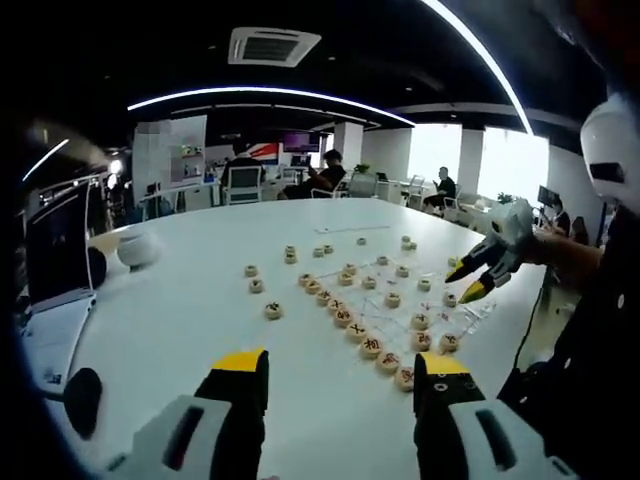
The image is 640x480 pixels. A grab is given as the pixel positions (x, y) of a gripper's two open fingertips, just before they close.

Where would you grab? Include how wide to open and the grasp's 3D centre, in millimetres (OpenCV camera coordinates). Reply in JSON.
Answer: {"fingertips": [[412, 282], [434, 289]], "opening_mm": 46, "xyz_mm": [168, 53, 375]}

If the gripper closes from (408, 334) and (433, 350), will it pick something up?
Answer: Yes

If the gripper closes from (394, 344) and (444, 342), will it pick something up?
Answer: No

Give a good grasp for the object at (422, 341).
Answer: [[417, 331], [426, 356]]

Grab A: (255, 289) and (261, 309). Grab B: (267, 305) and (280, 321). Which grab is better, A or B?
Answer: B

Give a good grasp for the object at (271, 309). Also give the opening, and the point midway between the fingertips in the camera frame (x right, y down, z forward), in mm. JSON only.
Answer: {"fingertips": [[270, 301], [279, 324]], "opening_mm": 56, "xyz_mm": [-86, 77, 285]}

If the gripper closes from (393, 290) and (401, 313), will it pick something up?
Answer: Yes

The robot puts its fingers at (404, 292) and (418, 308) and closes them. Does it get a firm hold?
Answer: No

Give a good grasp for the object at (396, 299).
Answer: [[378, 298], [405, 304]]

